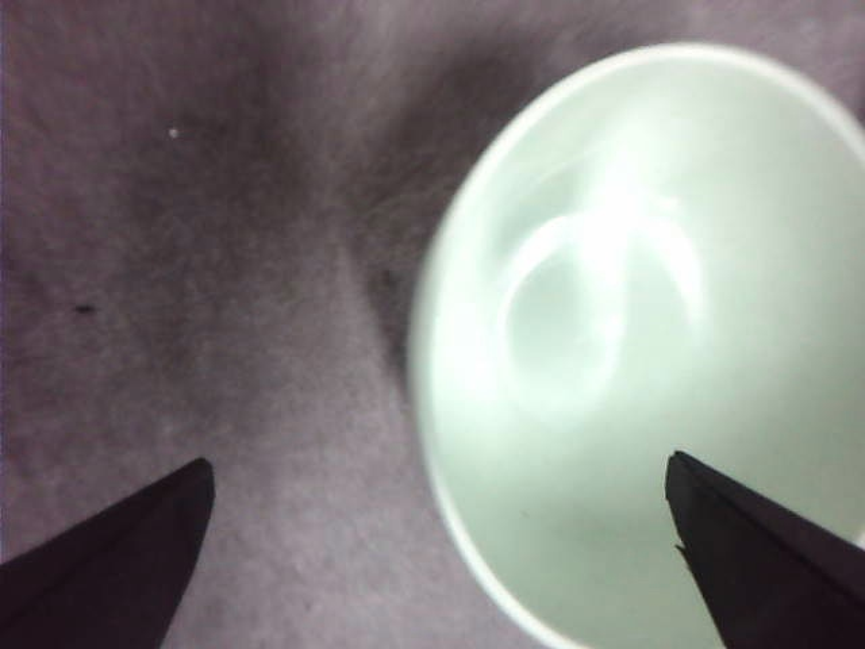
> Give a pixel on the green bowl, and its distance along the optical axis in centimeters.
<650, 337>, 19 centimeters
